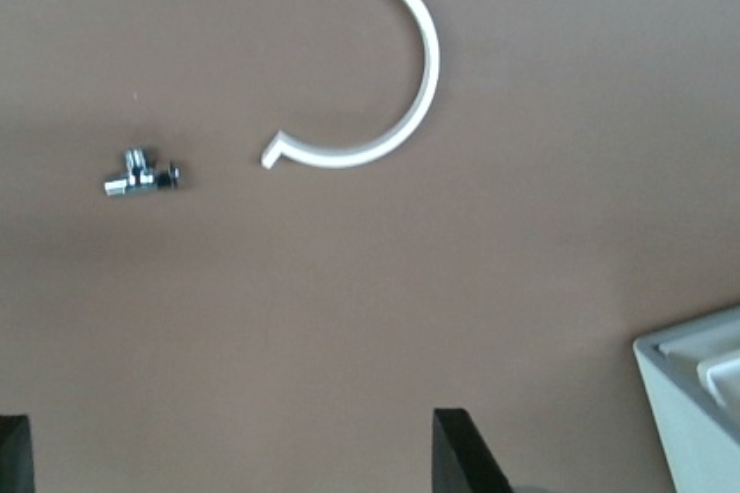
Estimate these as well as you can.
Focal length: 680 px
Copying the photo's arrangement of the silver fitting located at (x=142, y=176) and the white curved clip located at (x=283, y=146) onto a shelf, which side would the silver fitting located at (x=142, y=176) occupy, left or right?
left
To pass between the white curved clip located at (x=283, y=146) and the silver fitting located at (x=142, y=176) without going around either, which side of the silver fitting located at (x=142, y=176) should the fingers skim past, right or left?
right
